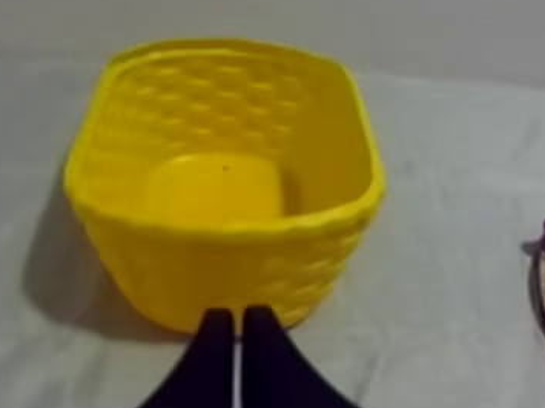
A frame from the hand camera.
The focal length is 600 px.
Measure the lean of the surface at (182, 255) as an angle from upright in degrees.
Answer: 8 deg.
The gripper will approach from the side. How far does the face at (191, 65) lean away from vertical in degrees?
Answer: 4 deg.
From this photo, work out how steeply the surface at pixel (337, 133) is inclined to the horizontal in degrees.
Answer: 78 deg.
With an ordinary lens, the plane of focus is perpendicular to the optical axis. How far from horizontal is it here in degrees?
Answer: 51 deg.
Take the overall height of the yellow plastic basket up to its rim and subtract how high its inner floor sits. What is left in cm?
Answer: 11.0 cm.
